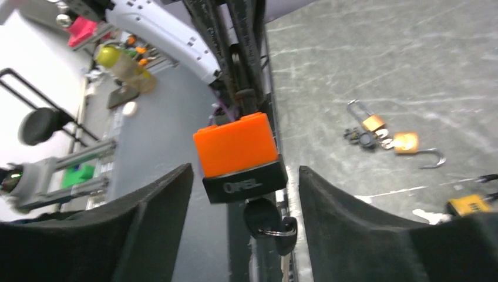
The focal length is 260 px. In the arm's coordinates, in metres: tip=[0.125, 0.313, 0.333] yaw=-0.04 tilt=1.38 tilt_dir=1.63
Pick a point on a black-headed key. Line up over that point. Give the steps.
Black-headed key: pixel (262, 214)
Where the gripper would land: (243, 171)
Error right in the picture ~ 0.005 m
Error up in the picture ~ -0.022 m
Picture right, in the arm's axes = (cos(yaw), sin(yaw)) = (cos(-0.04), sin(-0.04)) = (0.999, -0.040)
Picture up, in the arm's axes = (-sin(yaw), cos(yaw)) = (0.040, 0.999)
Move = error right * picture right + error up * picture up = 0.005 * (0.999, -0.040) + (-0.022) * (0.040, 0.999) = (0.004, -0.022) m
Goal = tip + move = (0.125, 0.313) + (0.004, -0.022) = (0.129, 0.291) m
Length of the move = sqrt(0.004**2 + (-0.022)**2) = 0.022 m
Lined up to begin with (within 0.02 m)? 0.022 >= 0.02, so no
